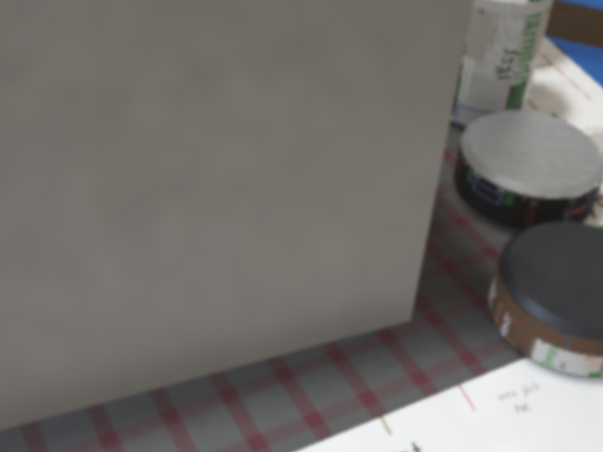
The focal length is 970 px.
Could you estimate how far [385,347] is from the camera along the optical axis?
49.2 centimetres

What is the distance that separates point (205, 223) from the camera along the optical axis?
407mm

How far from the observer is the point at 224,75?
36.2cm

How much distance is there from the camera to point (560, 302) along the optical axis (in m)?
0.475
